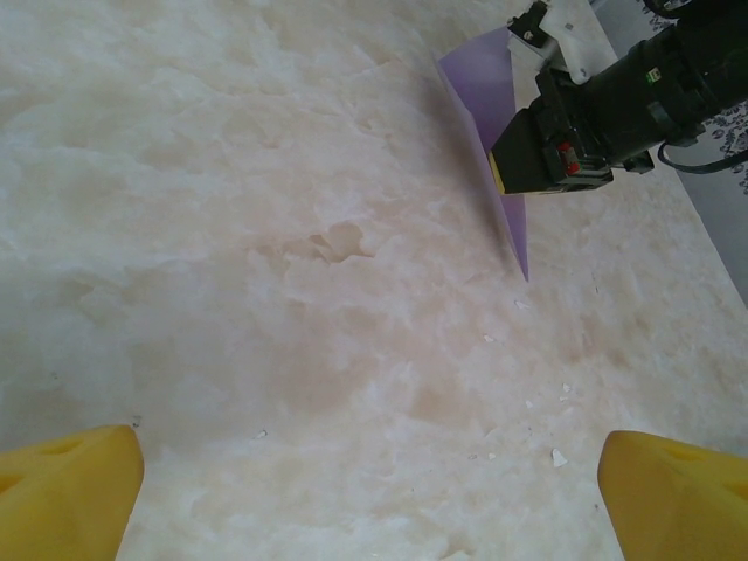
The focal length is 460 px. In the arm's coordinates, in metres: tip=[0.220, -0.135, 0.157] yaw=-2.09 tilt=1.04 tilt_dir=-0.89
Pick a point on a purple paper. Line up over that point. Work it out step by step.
Purple paper: pixel (476, 70)
Going straight down, the gripper lands at: (200, 487)
Offset right in the picture ≈ 0.150 m
Offset up in the picture ≈ 0.308 m
Picture right, in the arm's axes = (cos(yaw), sin(yaw)) = (cos(-2.09), sin(-2.09)) = (-0.496, -0.868)
Picture up, in the arm's axes = (-sin(yaw), cos(yaw)) = (0.868, -0.496)
Move = offset right × picture right + offset up × picture up = 0.150 × (-0.496, -0.868) + 0.308 × (0.868, -0.496) = (0.193, -0.283) m
Target = tip + move = (0.220, -0.135) + (0.193, -0.283) = (0.413, -0.418) m
Length of the move = √(0.193² + (-0.283)²) = 0.343 m
Lined up already (within 0.02 m)? 0.343 ≥ 0.02, so no
